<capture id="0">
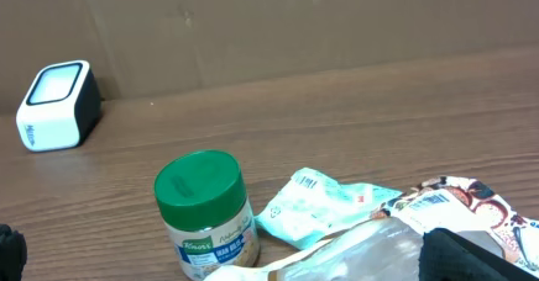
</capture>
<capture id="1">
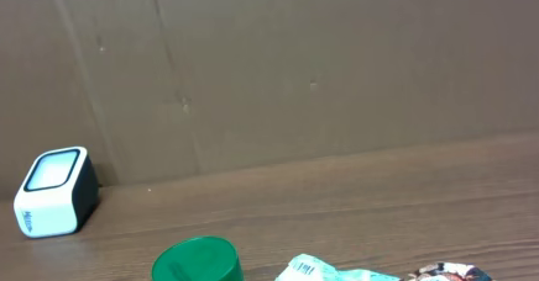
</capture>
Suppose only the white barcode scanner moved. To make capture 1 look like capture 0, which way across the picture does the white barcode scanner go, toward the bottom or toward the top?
Toward the top.
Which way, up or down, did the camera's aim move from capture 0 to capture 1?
Up.
